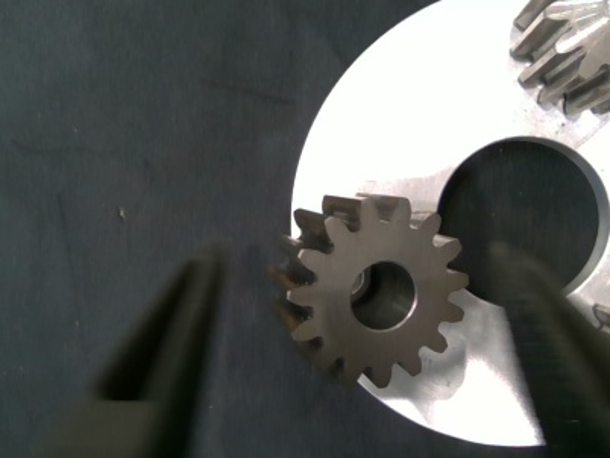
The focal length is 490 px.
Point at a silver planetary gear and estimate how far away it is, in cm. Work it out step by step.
Position in the image: (354, 243)
Edge pixels: (358, 376), (382, 196)
Size in the image = sqrt((382 - 358)**2 + (376 - 196)**2) = 182 px
Real size ~ 4.4 cm
Depth = focal length * real size / size in the image = 490 * 4.4 / 182 = 11.8 cm
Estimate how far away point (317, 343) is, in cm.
11.8
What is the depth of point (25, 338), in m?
0.17
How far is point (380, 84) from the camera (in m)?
0.14
